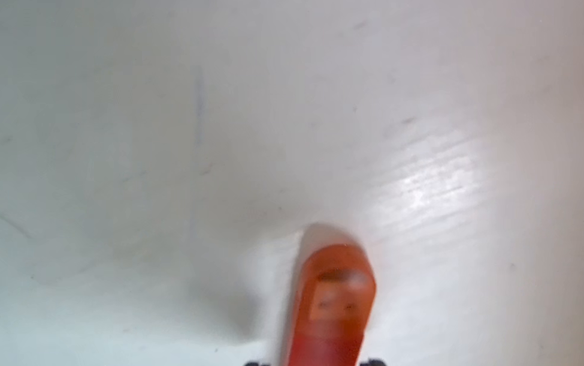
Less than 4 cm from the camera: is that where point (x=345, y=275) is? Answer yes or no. No.
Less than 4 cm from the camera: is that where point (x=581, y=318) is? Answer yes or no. No.
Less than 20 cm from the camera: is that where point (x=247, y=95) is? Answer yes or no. Yes.
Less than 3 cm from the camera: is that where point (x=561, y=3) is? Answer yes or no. No.
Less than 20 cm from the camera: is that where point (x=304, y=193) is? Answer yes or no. Yes.
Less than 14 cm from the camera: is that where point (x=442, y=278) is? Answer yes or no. Yes.
